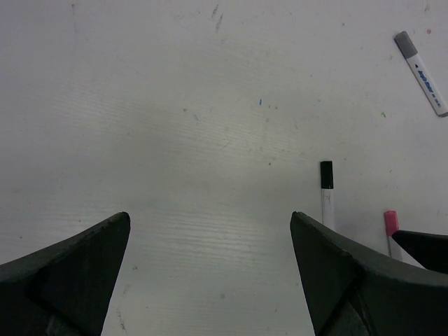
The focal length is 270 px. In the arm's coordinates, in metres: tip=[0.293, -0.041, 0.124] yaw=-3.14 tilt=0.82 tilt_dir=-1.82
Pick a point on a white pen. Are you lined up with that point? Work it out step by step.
White pen: at (403, 41)
Spot straight below the gripper: (185, 189)
Error right in the image ≈ 0.255 m
Error up in the image ≈ 0.170 m
Image right, in the arm's axes = (cos(yaw), sin(yaw)) = (cos(-3.14), sin(-3.14)) = (-1.000, -0.002)
Image up, in the arm's axes = (-sin(yaw), cos(yaw)) = (0.002, -1.000)
Move = error right × image right + error up × image up = 0.255 × (-1.000, -0.002) + 0.170 × (0.002, -1.000) = (-0.255, -0.171) m
New position = tip + move = (0.293, -0.041) + (-0.255, -0.171) = (0.038, -0.212) m
Distance to move = √((-0.255)² + (-0.171)²) = 0.307 m
Lined up (within 0.02 m)? 0.307 ≥ 0.02, so no
